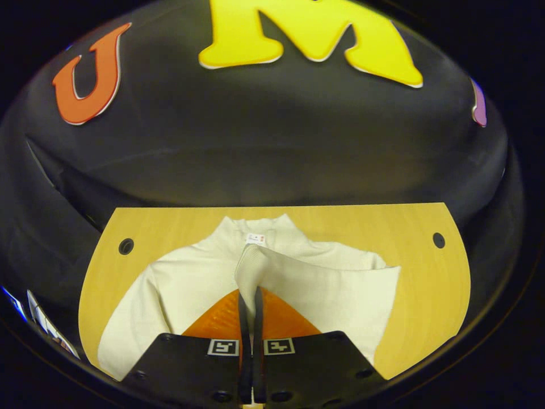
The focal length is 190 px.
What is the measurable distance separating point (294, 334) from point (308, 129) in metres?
0.316

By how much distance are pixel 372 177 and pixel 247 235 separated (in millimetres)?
332

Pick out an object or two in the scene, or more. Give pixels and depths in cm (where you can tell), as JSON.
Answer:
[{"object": "wooden tabletop", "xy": [431, 284]}, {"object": "cream garment", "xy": [170, 284], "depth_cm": 29.6}]

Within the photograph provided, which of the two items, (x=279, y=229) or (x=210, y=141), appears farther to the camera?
(x=279, y=229)

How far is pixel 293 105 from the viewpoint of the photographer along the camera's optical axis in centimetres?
24.9

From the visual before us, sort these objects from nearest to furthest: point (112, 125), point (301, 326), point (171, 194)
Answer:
point (301, 326) < point (112, 125) < point (171, 194)

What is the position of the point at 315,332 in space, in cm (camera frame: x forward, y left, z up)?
(7.5, -2.7, -8.0)

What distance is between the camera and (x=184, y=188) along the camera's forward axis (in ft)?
1.334

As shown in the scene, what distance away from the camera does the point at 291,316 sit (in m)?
0.094

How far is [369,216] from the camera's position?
1.460 ft

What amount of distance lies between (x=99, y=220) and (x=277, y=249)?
0.802 m

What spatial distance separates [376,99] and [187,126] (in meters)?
0.338

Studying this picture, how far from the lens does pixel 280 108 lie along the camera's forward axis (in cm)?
25.4

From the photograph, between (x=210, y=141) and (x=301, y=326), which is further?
(x=210, y=141)

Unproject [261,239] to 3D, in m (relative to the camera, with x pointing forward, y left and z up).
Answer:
(0.382, 0.023, -0.085)

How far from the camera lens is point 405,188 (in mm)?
408

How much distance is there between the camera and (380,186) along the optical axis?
406mm

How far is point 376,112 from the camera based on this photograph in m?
0.241
